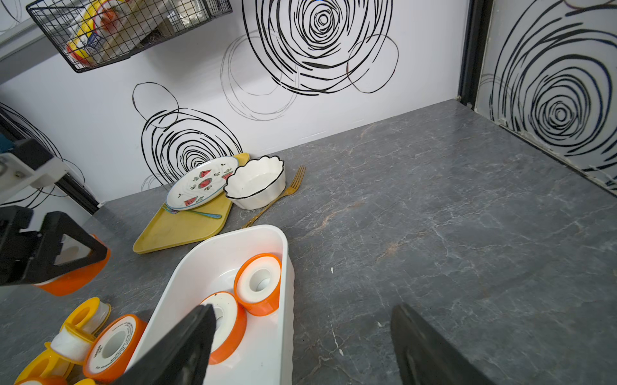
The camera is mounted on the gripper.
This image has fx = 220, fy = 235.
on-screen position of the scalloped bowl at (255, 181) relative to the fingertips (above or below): Above.
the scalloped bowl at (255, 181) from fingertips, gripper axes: 11.4 cm left / 11.9 cm down / 40.5 cm forward.
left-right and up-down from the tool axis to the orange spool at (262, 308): 5.0 cm left / 14.8 cm down.
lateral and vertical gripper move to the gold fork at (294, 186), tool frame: 2.0 cm left / 10.8 cm down.
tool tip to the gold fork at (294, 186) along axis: 35.5 cm.
